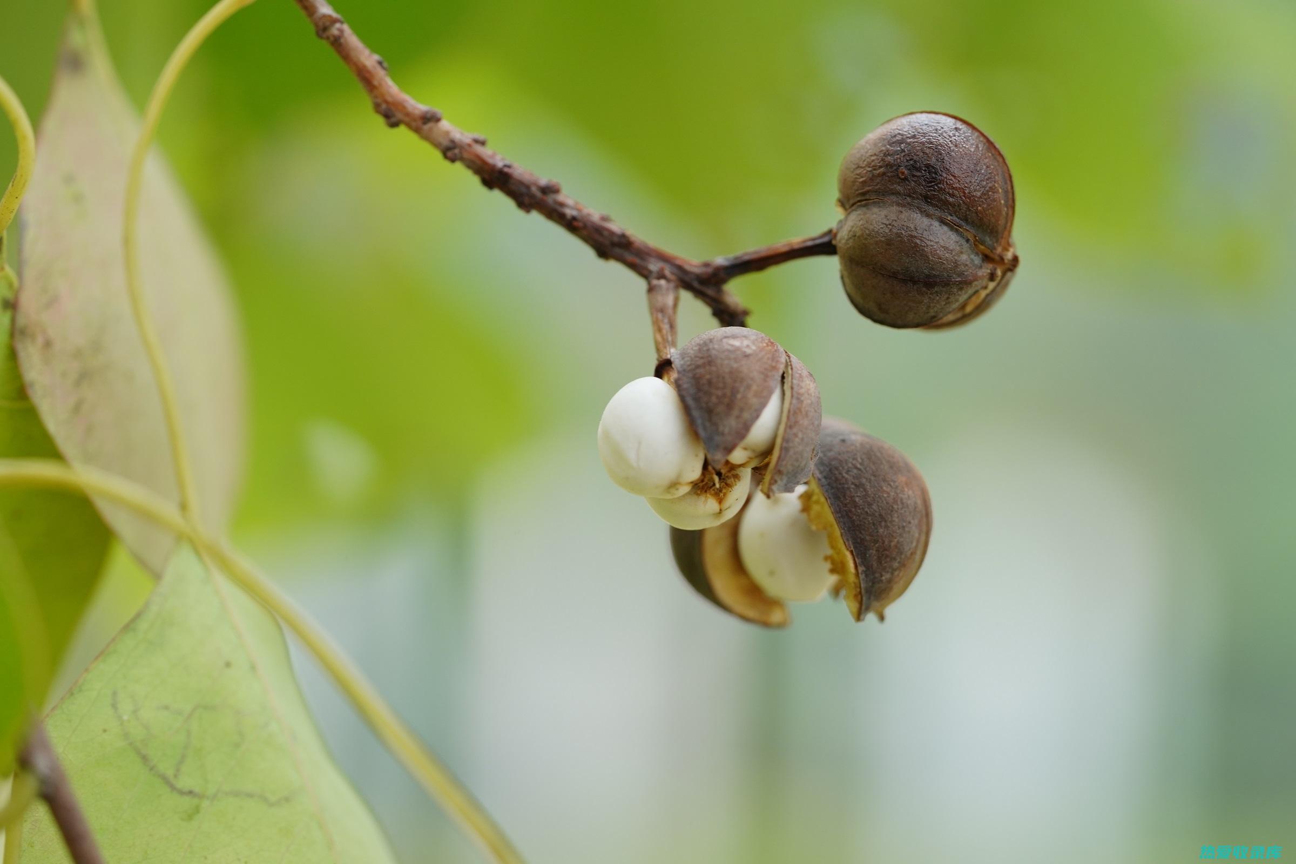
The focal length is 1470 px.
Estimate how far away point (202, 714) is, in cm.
10.2
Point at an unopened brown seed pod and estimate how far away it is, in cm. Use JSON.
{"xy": [924, 223], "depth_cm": 8.9}
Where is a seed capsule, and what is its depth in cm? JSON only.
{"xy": [818, 535], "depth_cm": 9.8}
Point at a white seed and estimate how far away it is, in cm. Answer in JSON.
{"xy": [649, 440], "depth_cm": 8.3}
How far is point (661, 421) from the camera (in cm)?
8.3
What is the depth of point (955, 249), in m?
0.089
